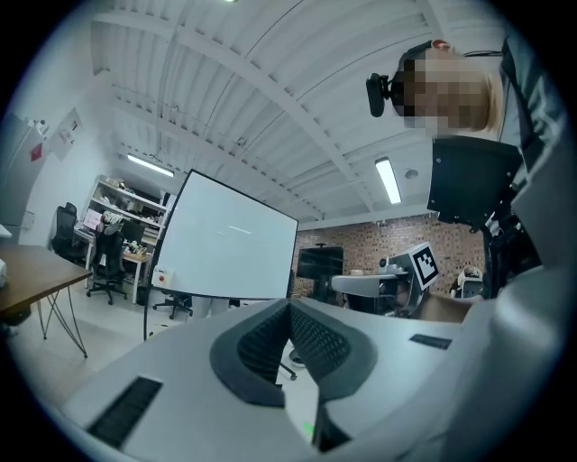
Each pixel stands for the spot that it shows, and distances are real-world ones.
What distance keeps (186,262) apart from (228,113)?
247.2 centimetres

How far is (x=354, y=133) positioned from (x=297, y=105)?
111.6cm

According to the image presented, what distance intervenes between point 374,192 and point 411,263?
409.7cm

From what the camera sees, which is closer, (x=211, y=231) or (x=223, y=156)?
(x=211, y=231)

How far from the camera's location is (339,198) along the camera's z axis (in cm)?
411.0

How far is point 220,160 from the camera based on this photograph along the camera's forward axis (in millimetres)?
2779

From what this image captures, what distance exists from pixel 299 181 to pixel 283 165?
702mm

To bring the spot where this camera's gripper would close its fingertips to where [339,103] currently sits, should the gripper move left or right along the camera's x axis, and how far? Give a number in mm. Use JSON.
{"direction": "right", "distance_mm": 710}

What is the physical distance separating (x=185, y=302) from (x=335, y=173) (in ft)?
14.853

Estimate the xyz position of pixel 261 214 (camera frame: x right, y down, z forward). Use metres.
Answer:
(-0.370, -0.139, 1.629)

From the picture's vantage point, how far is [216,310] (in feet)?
5.118

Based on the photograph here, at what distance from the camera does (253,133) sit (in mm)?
2300

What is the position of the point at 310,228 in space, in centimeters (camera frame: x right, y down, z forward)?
(77.4, 12.4, 539.3)

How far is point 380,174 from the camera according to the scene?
6.855ft

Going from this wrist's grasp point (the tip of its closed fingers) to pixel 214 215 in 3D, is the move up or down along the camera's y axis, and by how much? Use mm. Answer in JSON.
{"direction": "up", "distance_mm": 157}

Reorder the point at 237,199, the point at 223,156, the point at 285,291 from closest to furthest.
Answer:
the point at 237,199, the point at 285,291, the point at 223,156

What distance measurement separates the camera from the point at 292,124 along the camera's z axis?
204.9 centimetres

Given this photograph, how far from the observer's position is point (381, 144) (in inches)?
80.89

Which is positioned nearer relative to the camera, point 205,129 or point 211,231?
point 211,231

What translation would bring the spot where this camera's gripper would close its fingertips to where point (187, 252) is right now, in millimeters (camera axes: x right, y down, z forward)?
(-919, 182, 909)

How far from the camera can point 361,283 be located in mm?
202

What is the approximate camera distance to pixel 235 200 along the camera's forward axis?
4.660 ft

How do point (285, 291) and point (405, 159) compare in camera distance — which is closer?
point (285, 291)

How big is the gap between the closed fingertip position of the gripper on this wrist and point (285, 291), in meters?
1.808

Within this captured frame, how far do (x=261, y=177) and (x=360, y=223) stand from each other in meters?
3.323

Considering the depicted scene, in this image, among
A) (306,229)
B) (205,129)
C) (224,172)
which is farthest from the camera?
(306,229)

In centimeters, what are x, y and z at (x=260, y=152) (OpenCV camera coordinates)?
(-68.9, -162.8, 275.0)
